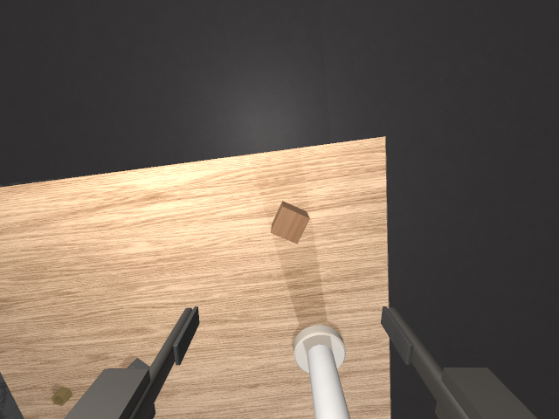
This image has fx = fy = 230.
The distance between the lens and the block seen at (289,222) is 321 mm.
In camera coordinates, the nut seen at (61,396) has a depth of 432 mm.
The camera sees the point at (62,50) at a depth of 1137 mm.
The scene depth at the point at (244,192) is 353 mm.
Looking at the point at (344,230) and the point at (10,5), the camera sits closer to the point at (344,230).
The z-distance from the camera to the point at (404,293) is 1452 mm.
The point at (178,20) has a depth from the camera of 1105 mm.
